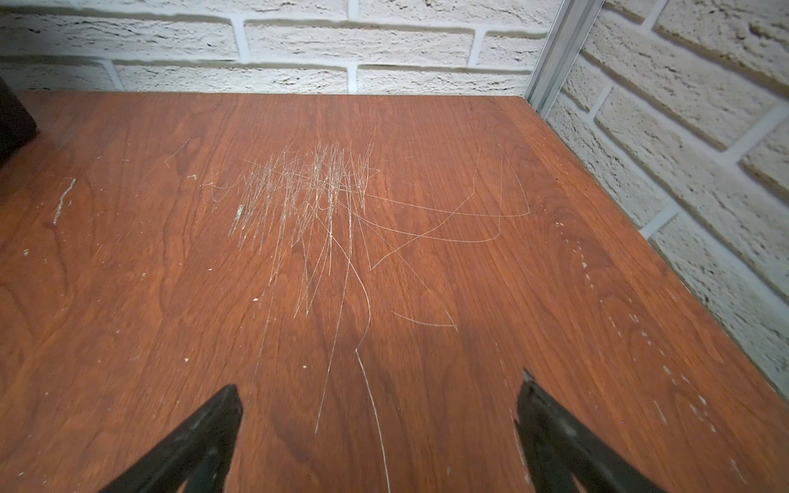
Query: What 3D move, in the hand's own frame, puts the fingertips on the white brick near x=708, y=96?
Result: right: 0.266 metres; up: 0.088 metres; forward: 0.196 metres
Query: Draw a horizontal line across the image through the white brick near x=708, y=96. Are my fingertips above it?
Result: no
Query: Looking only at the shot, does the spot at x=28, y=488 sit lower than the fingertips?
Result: yes
